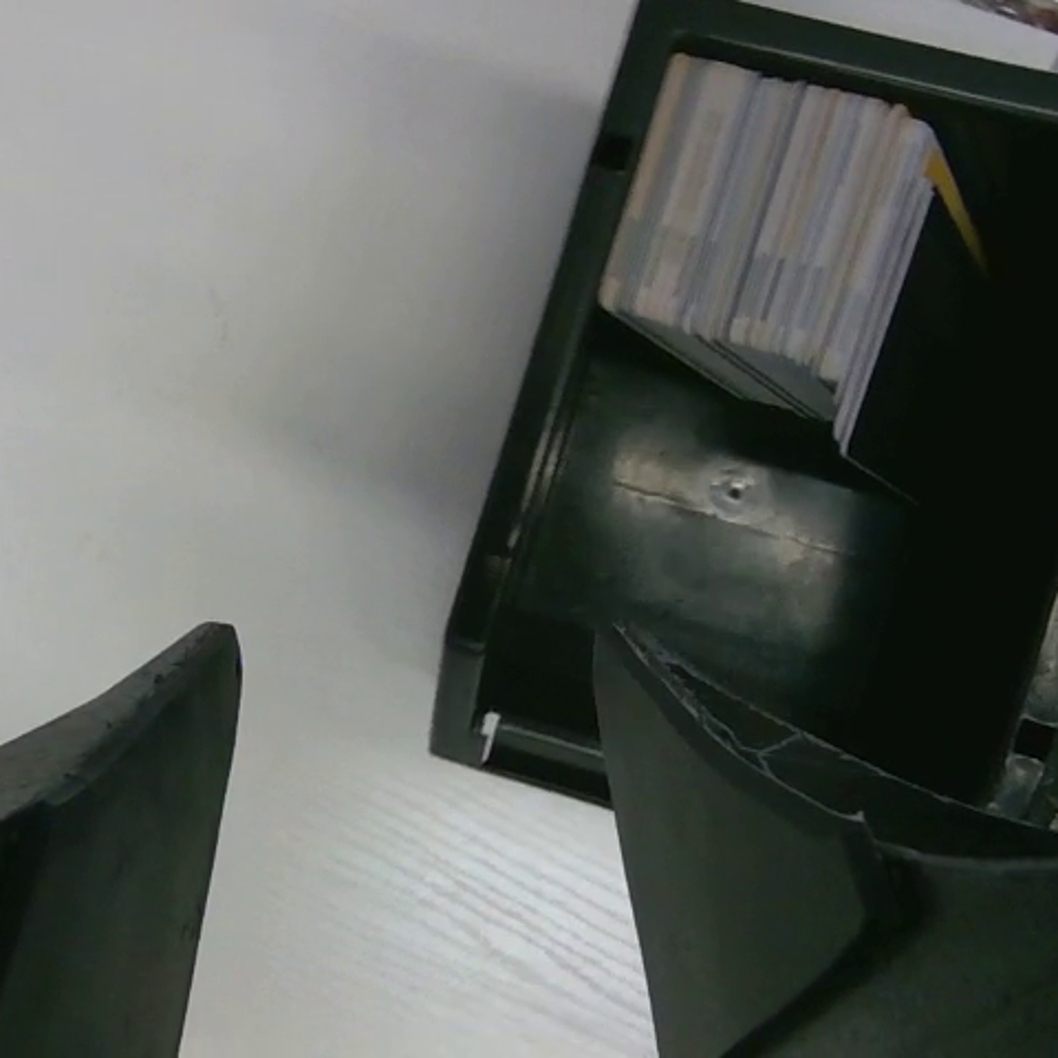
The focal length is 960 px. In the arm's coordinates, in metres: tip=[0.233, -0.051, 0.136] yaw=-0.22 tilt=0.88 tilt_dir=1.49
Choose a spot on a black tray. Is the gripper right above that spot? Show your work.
Black tray: at (532, 508)
Spot straight below the gripper: (463, 602)
Offset right in the image: about 0.015 m
Offset up in the image: about 0.021 m
Image right, in the arm's axes = (cos(yaw), sin(yaw)) = (cos(-0.22), sin(-0.22)) = (0.976, -0.218)
Image up, in the arm's axes = (-sin(yaw), cos(yaw)) = (0.218, 0.976)
Move = offset right * image right + offset up * image up = 0.015 * (0.976, -0.218) + 0.021 * (0.218, 0.976) = (0.019, 0.017) m
New position = tip + move = (0.233, -0.051) + (0.019, 0.017) = (0.252, -0.034) m
Distance to move = sqrt(0.019^2 + 0.017^2) = 0.025 m
Lined up (within 0.02 m)? 0.025 >= 0.02, so no
